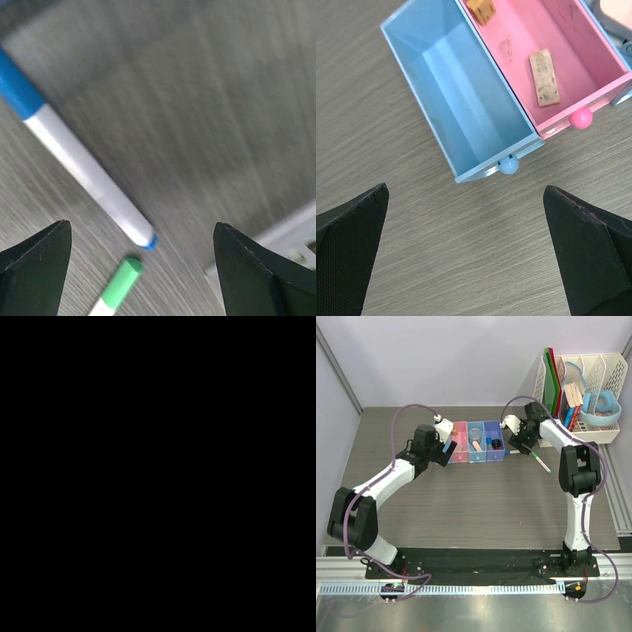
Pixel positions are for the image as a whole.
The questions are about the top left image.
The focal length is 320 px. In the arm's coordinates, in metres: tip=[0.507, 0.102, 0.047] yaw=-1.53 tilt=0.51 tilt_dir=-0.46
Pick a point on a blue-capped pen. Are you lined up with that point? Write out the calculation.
Blue-capped pen: at (72, 158)
Spot straight below the gripper: (132, 210)
Gap right in the image ≈ -0.028 m
Gap up in the image ≈ 0.030 m
Image right, in the arm's axes = (cos(yaw), sin(yaw)) = (cos(-1.53), sin(-1.53)) = (0.041, -0.999)
Image up, in the arm's axes = (-sin(yaw), cos(yaw)) = (0.999, 0.041)
Move = gap right × image right + gap up × image up = -0.028 × (0.041, -0.999) + 0.030 × (0.999, 0.041) = (0.029, 0.029) m
Target = tip + move = (0.507, 0.102) + (0.029, 0.029) = (0.536, 0.131) m
Length of the move = √(0.029² + 0.029²) = 0.041 m
Lined up (within 0.02 m)? 0.041 ≥ 0.02, so no
